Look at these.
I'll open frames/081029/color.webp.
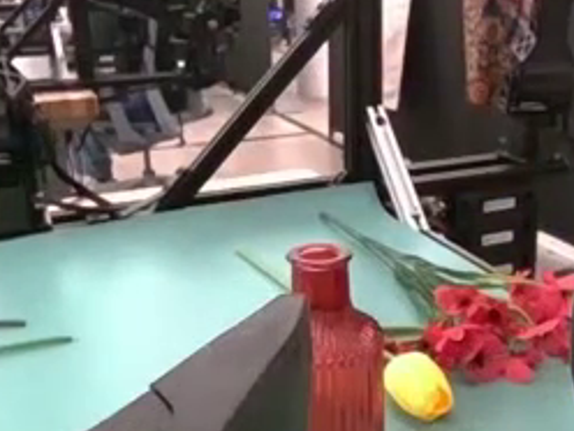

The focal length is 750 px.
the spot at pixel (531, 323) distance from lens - 49.5 centimeters
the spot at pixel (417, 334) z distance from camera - 52.4 centimeters
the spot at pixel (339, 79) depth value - 81.0 centimeters
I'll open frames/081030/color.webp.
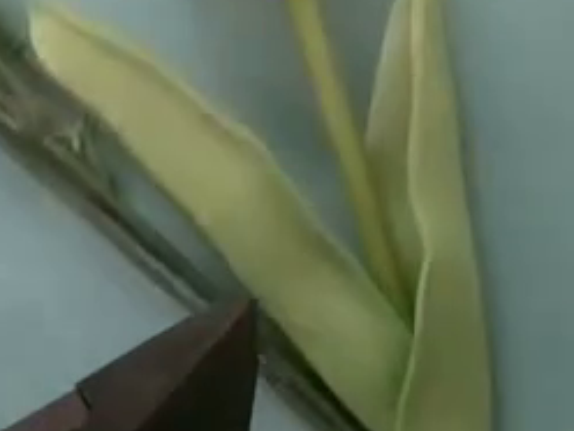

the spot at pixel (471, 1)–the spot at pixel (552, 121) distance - 2.3 centimeters
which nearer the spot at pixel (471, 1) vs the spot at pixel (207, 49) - The spot at pixel (471, 1)
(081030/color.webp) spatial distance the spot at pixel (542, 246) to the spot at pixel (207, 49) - 6.9 centimeters
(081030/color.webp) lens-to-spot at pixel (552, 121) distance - 11.4 centimeters
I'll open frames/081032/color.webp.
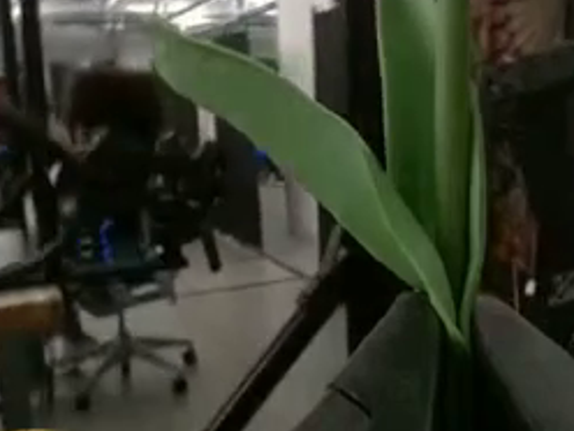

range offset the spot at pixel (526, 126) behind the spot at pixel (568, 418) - 63.1 centimeters
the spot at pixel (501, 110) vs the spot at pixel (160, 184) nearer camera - The spot at pixel (501, 110)
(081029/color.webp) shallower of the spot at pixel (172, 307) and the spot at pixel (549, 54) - The spot at pixel (172, 307)
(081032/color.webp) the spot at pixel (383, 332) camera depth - 9.0 centimeters
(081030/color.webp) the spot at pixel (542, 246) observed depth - 11.7 centimeters
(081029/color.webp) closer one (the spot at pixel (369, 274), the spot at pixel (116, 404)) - The spot at pixel (116, 404)
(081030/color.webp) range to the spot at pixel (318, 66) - 12.2 centimeters
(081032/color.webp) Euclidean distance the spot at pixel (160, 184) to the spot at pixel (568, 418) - 182.9 centimeters
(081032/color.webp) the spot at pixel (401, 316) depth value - 9.5 centimeters
